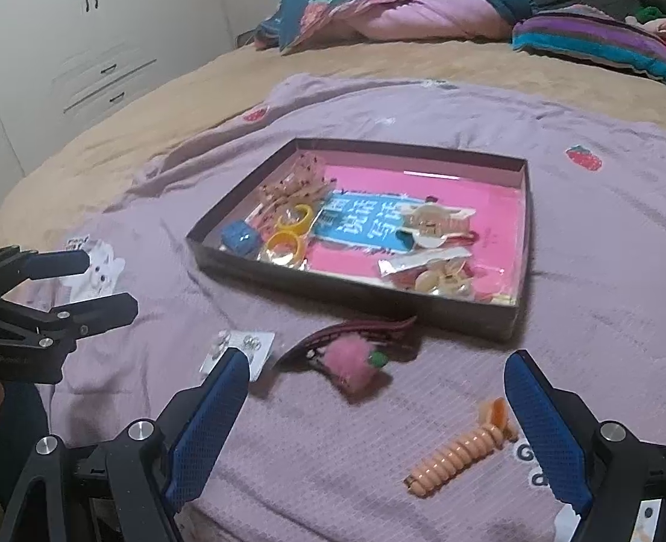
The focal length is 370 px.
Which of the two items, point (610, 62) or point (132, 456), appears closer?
point (132, 456)

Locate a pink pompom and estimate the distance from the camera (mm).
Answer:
(353, 350), 241 mm

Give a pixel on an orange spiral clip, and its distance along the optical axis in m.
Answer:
(458,459), 0.188 m

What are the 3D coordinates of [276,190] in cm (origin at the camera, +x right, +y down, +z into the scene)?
(-6.4, -9.0, 40.8)

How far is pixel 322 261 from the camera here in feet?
1.135

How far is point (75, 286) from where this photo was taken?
0.397 metres

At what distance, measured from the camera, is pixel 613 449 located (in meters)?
0.058

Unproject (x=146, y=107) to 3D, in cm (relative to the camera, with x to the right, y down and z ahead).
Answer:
(-66.5, -54.9, 107.7)

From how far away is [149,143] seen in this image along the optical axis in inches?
29.56

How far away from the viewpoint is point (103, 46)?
1.673 meters

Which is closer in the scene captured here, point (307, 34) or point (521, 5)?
point (521, 5)

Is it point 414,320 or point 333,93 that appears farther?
point 333,93

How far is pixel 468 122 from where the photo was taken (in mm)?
525

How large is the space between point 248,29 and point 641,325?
3091 mm

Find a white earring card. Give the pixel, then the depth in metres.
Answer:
[258,346], 0.266 metres

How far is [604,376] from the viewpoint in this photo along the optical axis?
0.204 metres

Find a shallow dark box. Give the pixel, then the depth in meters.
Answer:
(356, 293), 0.278 meters

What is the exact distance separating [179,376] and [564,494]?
0.283 m

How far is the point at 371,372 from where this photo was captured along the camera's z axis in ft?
0.779

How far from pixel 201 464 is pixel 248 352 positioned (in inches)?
7.51

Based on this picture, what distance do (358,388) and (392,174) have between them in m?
0.289
